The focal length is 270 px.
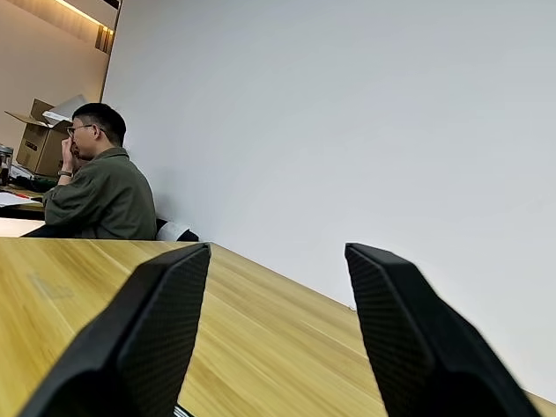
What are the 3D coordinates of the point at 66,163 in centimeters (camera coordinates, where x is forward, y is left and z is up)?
(109.8, 85.4, 18.2)

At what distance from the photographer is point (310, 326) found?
0.621 meters

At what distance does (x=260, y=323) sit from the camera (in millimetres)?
587

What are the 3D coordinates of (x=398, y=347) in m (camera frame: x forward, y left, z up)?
(0.062, -0.029, -0.033)

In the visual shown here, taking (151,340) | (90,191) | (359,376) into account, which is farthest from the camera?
(90,191)

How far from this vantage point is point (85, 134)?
3.647 feet

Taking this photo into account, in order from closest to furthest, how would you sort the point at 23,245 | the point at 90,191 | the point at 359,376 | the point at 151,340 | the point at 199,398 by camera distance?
1. the point at 151,340
2. the point at 199,398
3. the point at 359,376
4. the point at 23,245
5. the point at 90,191

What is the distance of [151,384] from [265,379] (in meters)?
0.431

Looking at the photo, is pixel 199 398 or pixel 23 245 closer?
pixel 199 398

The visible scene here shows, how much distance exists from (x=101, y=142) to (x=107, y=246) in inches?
21.58

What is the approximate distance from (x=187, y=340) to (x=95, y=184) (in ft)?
3.681

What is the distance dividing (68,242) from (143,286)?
3.025ft

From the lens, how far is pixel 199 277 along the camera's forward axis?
0.092m

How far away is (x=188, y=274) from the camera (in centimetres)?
8.2

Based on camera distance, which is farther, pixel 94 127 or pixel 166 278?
pixel 94 127

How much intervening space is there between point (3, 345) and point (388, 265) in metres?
0.538

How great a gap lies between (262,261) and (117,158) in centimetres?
72.8

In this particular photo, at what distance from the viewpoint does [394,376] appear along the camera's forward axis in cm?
6.4

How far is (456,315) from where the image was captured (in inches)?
2.33

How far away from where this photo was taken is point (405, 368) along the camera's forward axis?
5.9 centimetres

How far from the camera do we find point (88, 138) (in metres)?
1.116

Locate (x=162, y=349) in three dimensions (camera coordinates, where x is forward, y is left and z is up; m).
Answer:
(0.066, 0.029, -0.036)

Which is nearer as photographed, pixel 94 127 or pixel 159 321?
pixel 159 321
